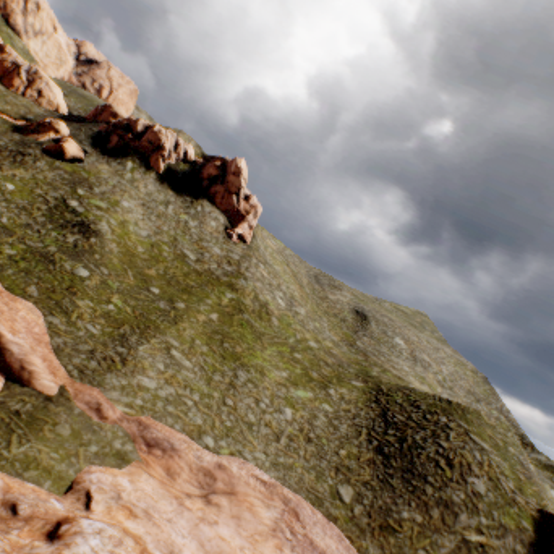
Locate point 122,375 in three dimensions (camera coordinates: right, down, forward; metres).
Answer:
(-10.14, 6.49, 33.22)

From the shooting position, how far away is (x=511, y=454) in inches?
1718

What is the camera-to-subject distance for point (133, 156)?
6545cm

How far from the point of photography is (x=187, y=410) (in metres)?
33.5

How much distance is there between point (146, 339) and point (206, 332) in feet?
21.5

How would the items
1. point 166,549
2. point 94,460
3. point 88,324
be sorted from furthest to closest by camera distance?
point 88,324
point 94,460
point 166,549

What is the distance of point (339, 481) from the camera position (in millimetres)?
35331

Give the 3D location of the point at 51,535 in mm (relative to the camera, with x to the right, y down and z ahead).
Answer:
(-8311, 9530, 18228)

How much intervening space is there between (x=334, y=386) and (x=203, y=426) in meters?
17.4

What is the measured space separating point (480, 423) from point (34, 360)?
36940mm

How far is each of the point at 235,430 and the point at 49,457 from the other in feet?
44.1

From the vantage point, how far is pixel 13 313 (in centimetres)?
3242

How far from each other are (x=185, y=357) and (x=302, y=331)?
63.0 ft

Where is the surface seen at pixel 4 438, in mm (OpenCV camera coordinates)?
(-13169, 7822, 24130)

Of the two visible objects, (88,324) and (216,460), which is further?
(88,324)

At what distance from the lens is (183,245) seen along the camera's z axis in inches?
2274

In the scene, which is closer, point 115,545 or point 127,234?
point 115,545

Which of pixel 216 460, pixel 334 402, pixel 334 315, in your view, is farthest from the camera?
pixel 334 315

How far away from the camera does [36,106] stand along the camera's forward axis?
7414 cm

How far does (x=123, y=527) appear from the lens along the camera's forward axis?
21.3 m

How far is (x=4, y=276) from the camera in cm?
3778

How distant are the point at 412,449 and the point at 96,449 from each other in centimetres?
2410

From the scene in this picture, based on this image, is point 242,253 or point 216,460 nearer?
point 216,460
